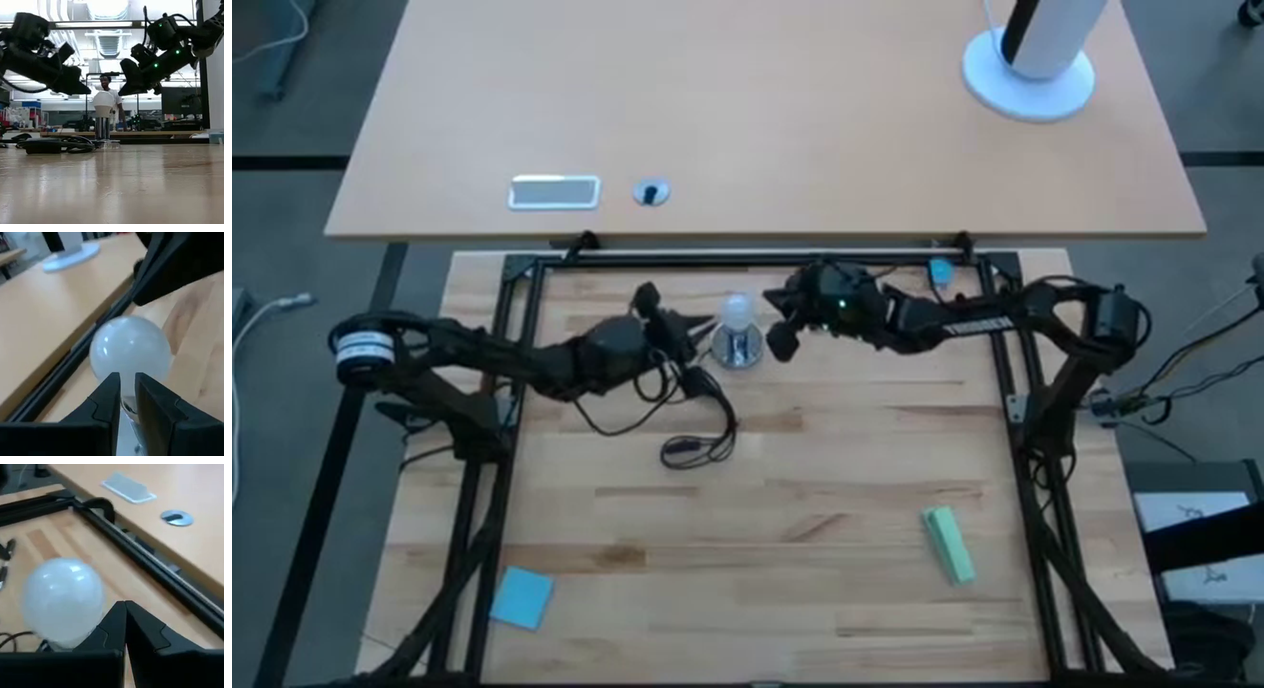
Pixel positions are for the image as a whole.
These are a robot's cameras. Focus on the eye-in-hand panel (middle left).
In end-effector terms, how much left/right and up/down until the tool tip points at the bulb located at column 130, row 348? right by 0.3 cm / up by 1.1 cm
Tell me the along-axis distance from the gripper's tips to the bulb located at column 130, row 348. around 1.9 cm
